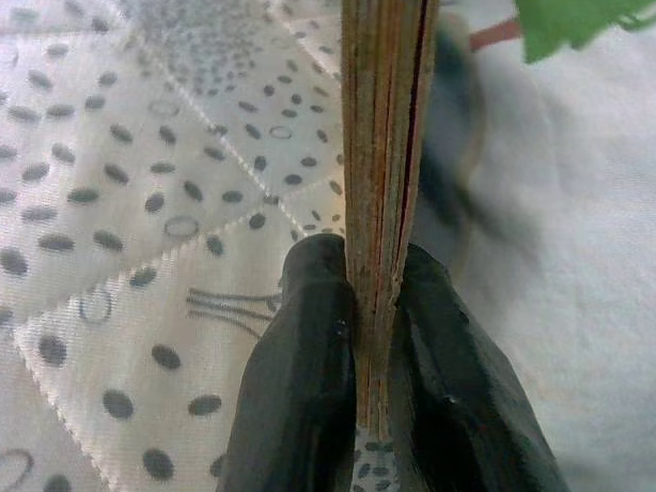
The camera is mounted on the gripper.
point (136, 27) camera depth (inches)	7
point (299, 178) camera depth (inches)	7
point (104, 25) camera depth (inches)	7
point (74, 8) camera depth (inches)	7
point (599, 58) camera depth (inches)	4
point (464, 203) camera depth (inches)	5
